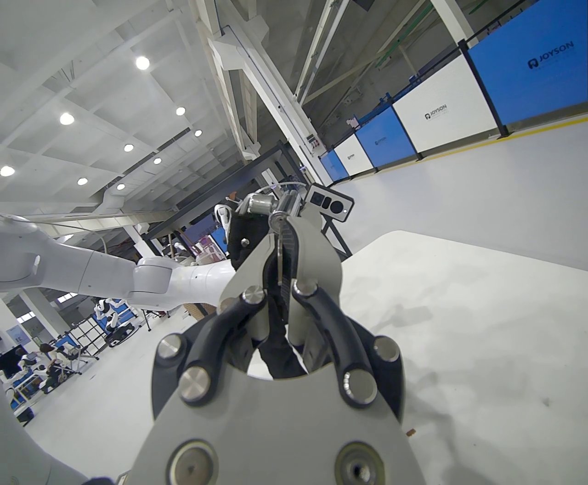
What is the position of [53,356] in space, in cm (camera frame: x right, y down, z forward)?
(-468.6, 249.4, 408.7)

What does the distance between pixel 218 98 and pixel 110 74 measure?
258.0 centimetres

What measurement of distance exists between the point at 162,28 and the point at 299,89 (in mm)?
3335

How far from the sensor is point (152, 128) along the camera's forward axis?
15.912ft

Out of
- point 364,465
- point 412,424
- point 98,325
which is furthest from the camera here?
point 98,325

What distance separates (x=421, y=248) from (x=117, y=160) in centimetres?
633.8

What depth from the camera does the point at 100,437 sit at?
1709 mm

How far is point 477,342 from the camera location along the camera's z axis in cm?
26.4

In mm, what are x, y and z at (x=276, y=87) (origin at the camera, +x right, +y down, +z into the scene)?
(-155, -3031, 4432)

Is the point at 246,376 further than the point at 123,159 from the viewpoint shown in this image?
No

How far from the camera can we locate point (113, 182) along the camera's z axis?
18.419ft

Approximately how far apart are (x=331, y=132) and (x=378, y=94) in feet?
5.47

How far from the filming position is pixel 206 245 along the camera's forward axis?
128.4 cm

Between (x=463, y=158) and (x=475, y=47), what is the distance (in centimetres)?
129.6

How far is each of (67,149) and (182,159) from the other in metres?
3.04

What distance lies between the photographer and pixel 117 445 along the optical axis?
4.963ft

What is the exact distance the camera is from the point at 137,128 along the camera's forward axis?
4.55 meters

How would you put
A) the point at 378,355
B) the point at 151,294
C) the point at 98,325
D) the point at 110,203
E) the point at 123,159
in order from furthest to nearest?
1. the point at 110,203
2. the point at 123,159
3. the point at 98,325
4. the point at 151,294
5. the point at 378,355

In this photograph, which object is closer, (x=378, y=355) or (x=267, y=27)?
(x=378, y=355)

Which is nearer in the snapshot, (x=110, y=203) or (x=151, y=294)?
(x=151, y=294)

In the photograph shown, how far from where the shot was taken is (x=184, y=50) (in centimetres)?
370.2

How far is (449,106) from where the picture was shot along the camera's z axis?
296.2cm

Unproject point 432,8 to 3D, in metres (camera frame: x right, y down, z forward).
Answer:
(2.729, -4.133, 3.507)
